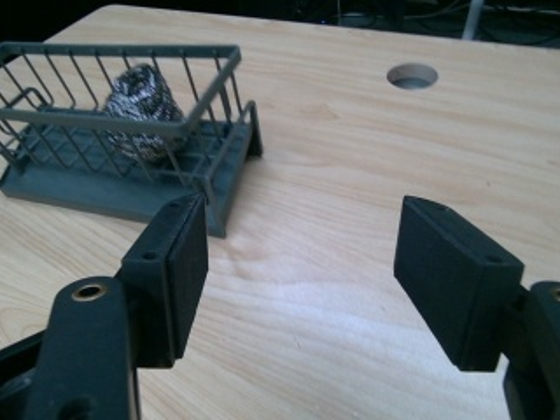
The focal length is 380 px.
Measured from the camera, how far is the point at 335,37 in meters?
0.463

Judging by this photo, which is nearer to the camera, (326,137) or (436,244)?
(436,244)

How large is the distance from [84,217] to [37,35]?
808mm

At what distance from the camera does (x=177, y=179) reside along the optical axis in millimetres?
295

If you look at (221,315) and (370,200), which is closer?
(221,315)

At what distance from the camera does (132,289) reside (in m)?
0.070

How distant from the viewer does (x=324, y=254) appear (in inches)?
10.49

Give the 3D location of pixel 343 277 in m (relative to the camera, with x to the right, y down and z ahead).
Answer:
(0.042, 0.045, 0.254)

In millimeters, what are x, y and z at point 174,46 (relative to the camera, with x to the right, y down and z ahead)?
(-77, -118, 272)

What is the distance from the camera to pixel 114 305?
0.062 meters

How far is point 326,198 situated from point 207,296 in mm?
116

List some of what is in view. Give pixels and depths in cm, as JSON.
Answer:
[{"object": "scourer", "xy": [142, 109], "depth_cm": 24.7}]

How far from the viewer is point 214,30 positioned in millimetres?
523

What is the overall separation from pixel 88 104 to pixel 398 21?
172.5cm

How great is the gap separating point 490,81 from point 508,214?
167 mm

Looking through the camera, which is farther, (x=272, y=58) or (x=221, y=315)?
(x=272, y=58)

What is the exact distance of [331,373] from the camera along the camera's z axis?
0.217 metres

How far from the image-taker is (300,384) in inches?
8.49
